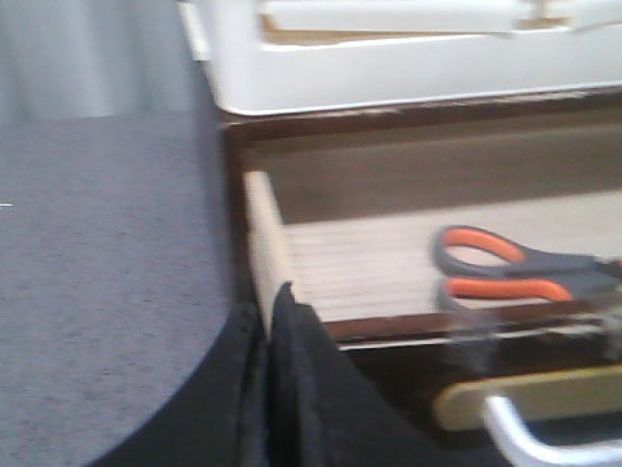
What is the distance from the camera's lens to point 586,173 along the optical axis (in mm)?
451

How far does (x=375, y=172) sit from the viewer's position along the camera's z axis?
445 millimetres

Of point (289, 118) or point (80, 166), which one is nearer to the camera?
point (289, 118)

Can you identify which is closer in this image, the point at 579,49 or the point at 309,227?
the point at 579,49

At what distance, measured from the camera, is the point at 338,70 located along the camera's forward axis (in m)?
0.313

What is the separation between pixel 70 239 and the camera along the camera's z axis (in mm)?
576

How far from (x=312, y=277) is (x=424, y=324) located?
0.129 meters

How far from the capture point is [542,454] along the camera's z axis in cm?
24.1

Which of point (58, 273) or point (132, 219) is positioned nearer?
point (58, 273)

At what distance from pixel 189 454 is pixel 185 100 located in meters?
0.757

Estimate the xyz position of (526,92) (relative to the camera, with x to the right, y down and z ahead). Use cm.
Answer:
(11.7, -7.7, 35.0)

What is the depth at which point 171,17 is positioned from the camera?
714 mm

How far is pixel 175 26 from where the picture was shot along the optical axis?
0.722m

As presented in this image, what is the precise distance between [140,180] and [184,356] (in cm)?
25.4

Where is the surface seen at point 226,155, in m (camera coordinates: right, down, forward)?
(-0.044, -0.040, 0.325)

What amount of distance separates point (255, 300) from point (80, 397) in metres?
0.159

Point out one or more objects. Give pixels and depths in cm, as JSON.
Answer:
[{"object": "scissors", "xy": [533, 277], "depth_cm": 35.8}, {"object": "pulled-out drawer", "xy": [404, 263], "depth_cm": 37.3}]

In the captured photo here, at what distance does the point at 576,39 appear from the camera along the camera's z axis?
34.1 centimetres
